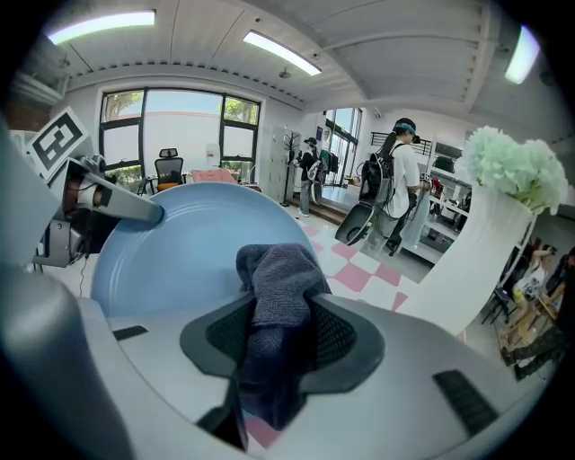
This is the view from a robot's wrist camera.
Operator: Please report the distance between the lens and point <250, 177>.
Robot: Approximately 343 cm.
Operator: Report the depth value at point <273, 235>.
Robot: Depth: 17 cm.
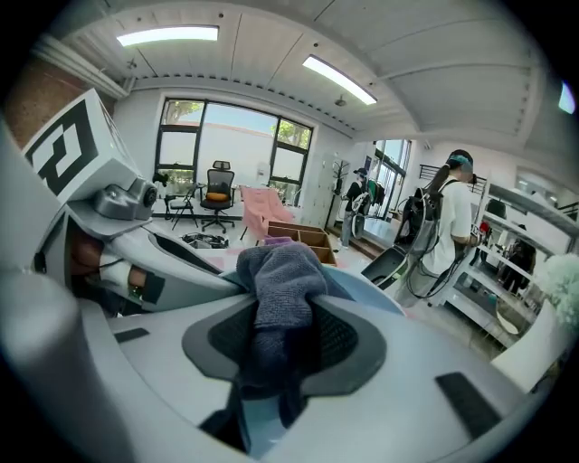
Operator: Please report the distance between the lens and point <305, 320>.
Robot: Approximately 7 cm.
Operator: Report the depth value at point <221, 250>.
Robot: Depth: 43 cm.
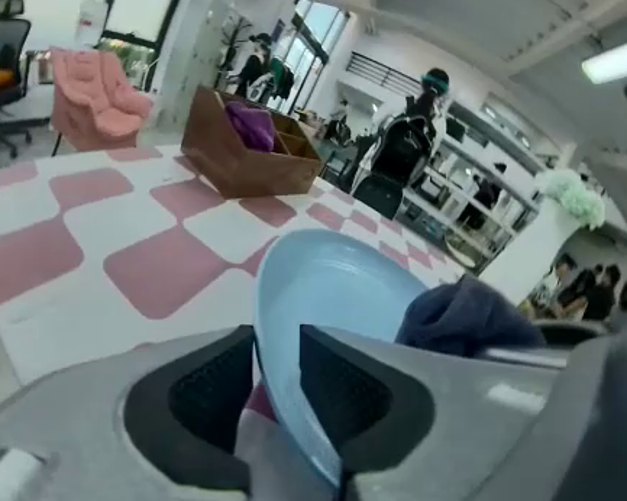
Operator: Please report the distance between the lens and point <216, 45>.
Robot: Approximately 183 cm.
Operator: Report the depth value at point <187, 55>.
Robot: Depth: 169 cm.
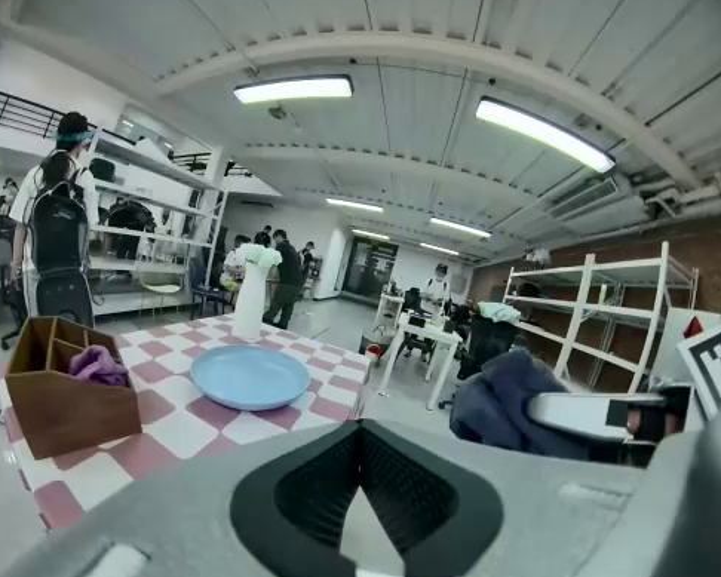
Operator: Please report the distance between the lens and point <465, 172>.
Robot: Approximately 288 cm.
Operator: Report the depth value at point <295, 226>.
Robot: Depth: 521 cm.
